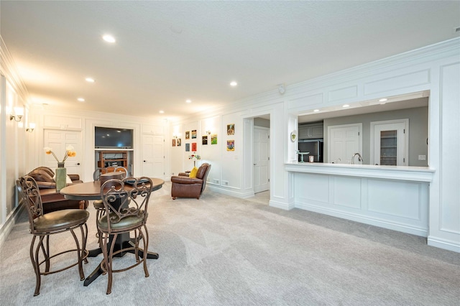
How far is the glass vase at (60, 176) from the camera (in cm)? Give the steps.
Edge pixels: (61, 162), (60, 190)
Actual span ≈ 33.9 cm
Apparent span = √((61 − 60)² + (190 − 162)²) = 28 px
Focal length ≈ 200 px
Depth = focal length × actual span / apparent span = 200 × 33.9 / 28 = 242.1 cm
